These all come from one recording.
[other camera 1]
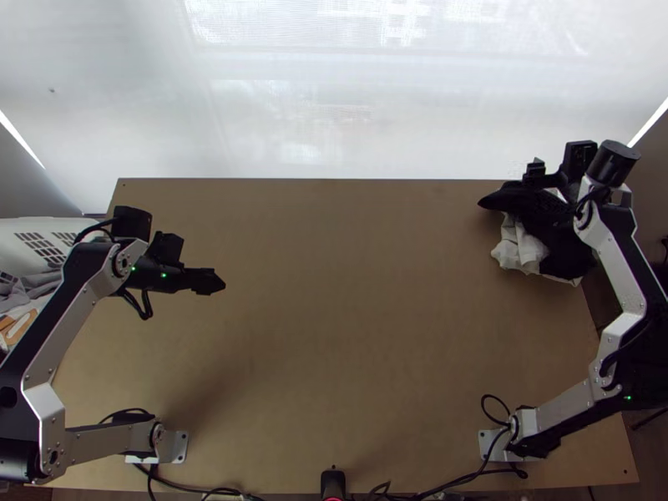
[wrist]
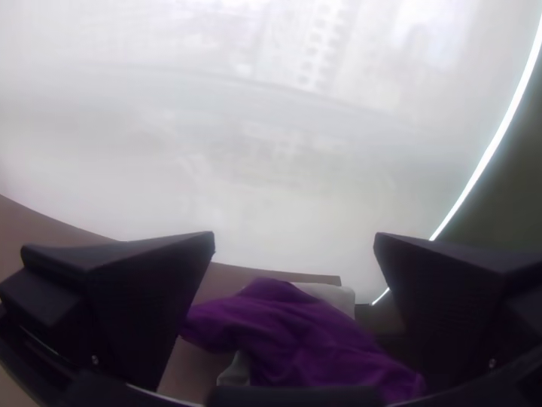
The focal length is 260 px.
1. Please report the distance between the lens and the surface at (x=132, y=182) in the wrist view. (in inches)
Around 17.7 inches
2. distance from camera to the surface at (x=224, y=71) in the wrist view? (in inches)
Around 13.1 inches
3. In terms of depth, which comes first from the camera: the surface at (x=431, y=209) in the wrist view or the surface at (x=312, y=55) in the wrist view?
The surface at (x=312, y=55) in the wrist view
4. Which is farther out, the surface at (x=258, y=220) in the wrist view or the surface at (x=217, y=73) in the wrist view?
The surface at (x=258, y=220) in the wrist view
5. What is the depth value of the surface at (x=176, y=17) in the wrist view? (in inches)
Around 10.9 inches
